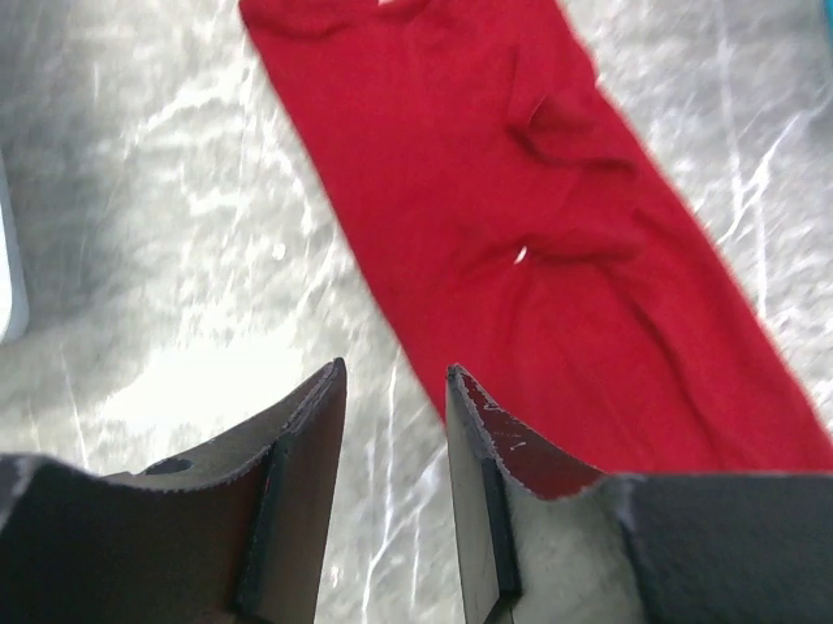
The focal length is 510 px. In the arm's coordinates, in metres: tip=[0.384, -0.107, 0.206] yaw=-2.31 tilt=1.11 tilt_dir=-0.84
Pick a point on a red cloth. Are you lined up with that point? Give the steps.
Red cloth: pixel (466, 146)
Spot straight below the gripper: (346, 403)
Error right in the image ≈ 0.079 m
Error up in the image ≈ 0.187 m
Image right, in the arm's axes = (cos(yaw), sin(yaw)) = (cos(-2.31), sin(-2.31)) = (-0.674, -0.739)
Image up, in the arm's axes = (-sin(yaw), cos(yaw)) = (0.739, -0.674)
Move = error right · image right + error up · image up = 0.079 · (-0.674, -0.739) + 0.187 · (0.739, -0.674) = (0.085, -0.184) m
New position = tip + move = (0.384, -0.107) + (0.085, -0.184) = (0.469, -0.291) m
Distance to move = √(0.085² + (-0.184)²) = 0.203 m
Lined up (within 0.02 m)? 0.203 ≥ 0.02, so no
